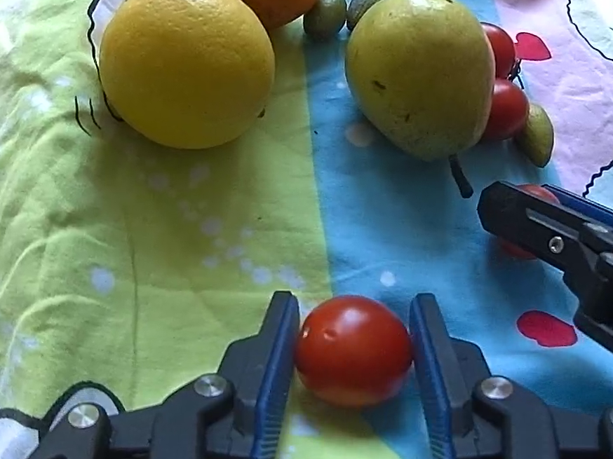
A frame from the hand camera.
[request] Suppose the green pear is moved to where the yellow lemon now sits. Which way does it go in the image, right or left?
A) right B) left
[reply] B)
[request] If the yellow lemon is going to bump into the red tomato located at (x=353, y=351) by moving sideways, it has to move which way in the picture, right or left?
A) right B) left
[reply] A)
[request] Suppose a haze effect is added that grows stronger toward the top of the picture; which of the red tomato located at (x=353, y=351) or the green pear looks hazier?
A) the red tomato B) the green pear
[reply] B)
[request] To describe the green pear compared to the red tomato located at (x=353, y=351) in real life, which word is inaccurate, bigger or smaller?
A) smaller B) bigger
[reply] A)
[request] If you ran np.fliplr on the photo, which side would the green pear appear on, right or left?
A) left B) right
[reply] A)
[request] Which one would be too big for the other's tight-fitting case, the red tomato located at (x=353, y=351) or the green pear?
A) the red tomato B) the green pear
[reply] B)
